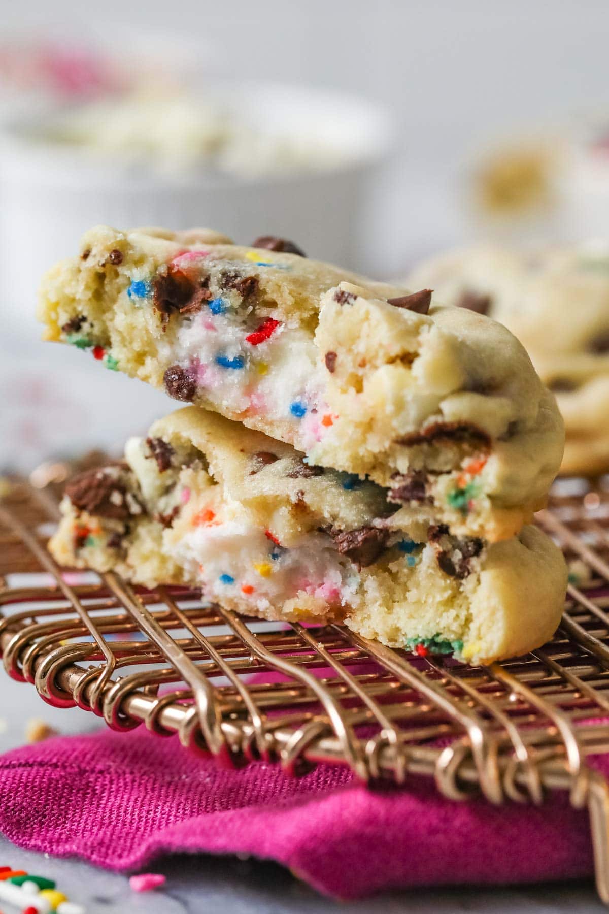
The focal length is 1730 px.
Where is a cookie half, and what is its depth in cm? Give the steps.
Location: (302, 542)
Edges: (68, 484), (558, 612)
Size in the image = sqrt((558 - 68)**2 + (612 - 484)**2) = 506 px
Physical size ~ 8.2 cm
Depth = focal length * physical size / size in the image = 1730 * 8.2 / 506 = 28.0 cm
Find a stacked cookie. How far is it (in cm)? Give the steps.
Location: (314, 443)
Edges: (44, 297), (563, 579)
Size in the image = sqrt((563 - 44)**2 + (579 - 297)**2) = 591 px
Physical size ~ 9.4 cm
Depth = focal length * physical size / size in the image = 1730 * 9.4 / 591 = 27.5 cm
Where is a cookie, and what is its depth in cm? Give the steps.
Location: (324, 366)
Edges: (61, 264), (558, 465)
Size in the image = sqrt((558 - 61)**2 + (465 - 264)**2) = 536 px
Physical size ~ 8.4 cm
Depth = focal length * physical size / size in the image = 1730 * 8.4 / 536 = 27.1 cm
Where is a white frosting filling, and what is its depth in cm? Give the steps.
Location: (262, 566)
Edges: (167, 548), (357, 582)
Size in the image = sqrt((357 - 167)**2 + (582 - 548)**2) = 193 px
Physical size ~ 3.2 cm
Depth = focal length * physical size / size in the image = 1730 * 3.2 / 193 = 28.7 cm
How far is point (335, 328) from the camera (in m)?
0.263
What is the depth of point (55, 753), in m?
0.266
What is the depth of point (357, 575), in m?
0.278
